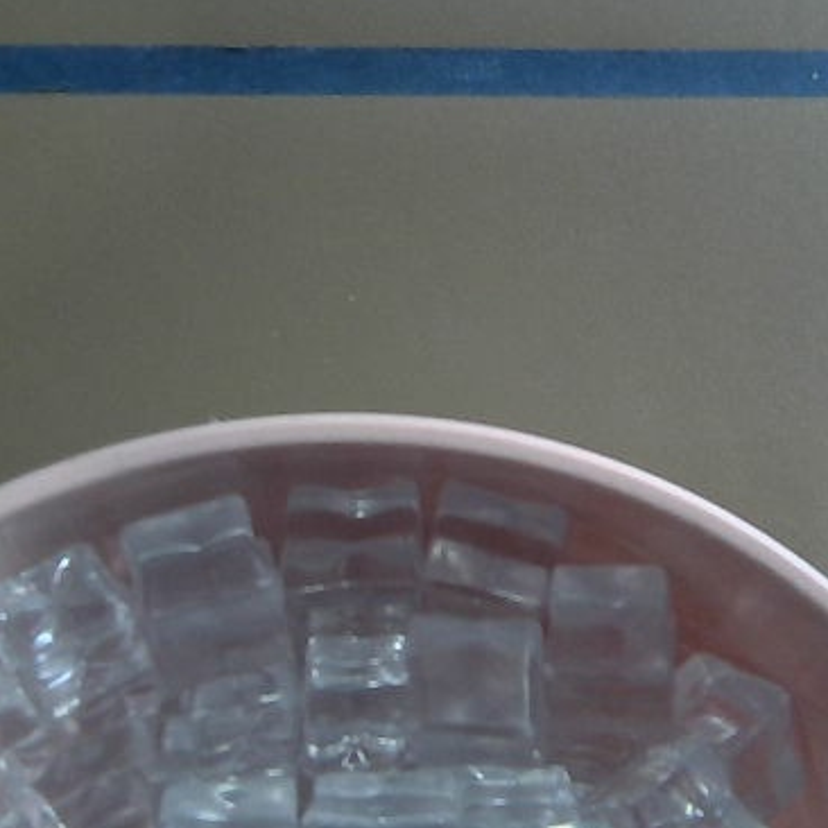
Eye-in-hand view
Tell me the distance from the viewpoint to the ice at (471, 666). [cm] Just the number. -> 17.8
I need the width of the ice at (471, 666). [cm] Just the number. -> 2.1
